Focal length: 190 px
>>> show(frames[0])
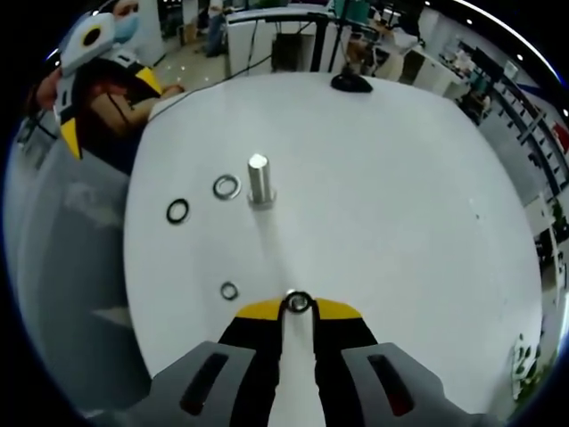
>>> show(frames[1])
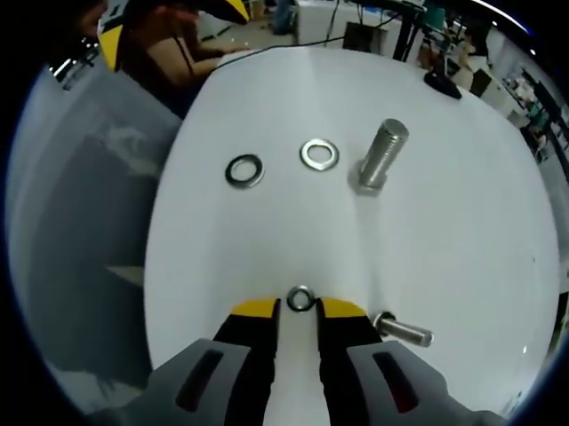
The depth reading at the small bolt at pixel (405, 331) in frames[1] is 7.6 centimetres.
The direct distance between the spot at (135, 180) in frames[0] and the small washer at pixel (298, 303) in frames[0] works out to 29.4 centimetres.
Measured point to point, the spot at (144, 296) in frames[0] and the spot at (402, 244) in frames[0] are 31.8 centimetres apart.
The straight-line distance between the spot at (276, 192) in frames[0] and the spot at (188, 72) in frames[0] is 311.3 centimetres.
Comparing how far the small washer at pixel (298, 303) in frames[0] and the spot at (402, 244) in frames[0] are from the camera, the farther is the spot at (402, 244) in frames[0].
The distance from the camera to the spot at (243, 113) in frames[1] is 19.1 centimetres.
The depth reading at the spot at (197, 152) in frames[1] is 17.3 centimetres.
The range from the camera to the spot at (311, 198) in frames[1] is 15.0 centimetres.
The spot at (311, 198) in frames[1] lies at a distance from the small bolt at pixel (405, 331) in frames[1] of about 11.7 centimetres.
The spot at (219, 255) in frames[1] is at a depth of 13.6 centimetres.
